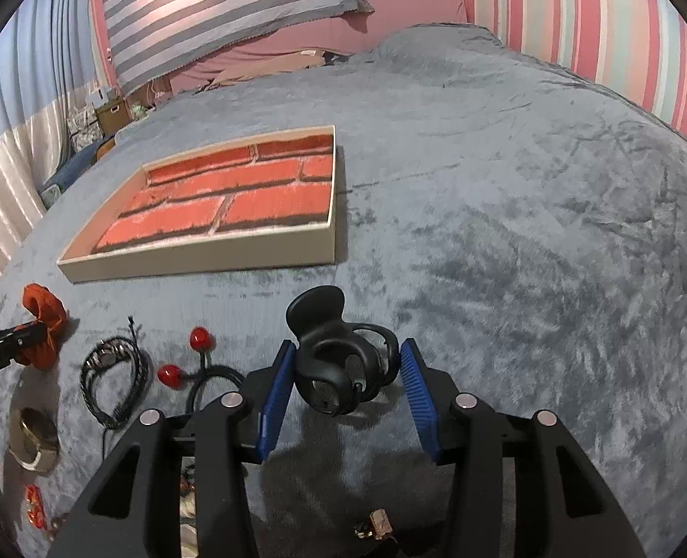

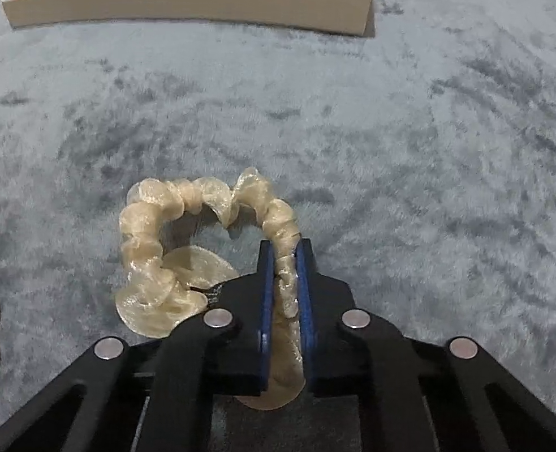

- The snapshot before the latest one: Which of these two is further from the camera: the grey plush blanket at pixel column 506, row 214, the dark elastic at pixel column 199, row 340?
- The grey plush blanket.
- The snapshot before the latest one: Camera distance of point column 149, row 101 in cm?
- Approximately 138.7 cm.
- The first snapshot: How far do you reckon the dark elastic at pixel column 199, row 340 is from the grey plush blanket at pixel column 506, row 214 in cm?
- Approximately 26.6 cm.
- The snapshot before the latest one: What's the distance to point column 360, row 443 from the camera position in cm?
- Approximately 12.7 cm.
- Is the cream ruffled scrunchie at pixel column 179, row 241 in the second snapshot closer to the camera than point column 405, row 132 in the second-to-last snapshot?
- Yes.
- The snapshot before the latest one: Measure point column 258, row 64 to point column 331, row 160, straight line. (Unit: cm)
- Approximately 151.4 cm.
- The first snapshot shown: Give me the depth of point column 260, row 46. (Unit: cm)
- Approximately 123.3 cm.
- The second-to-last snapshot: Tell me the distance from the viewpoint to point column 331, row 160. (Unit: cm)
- Approximately 33.2 cm.
